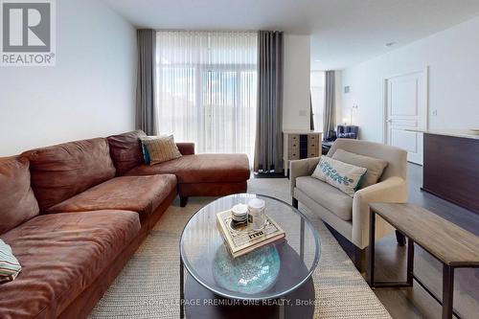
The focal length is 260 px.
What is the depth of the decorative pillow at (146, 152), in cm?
335.7
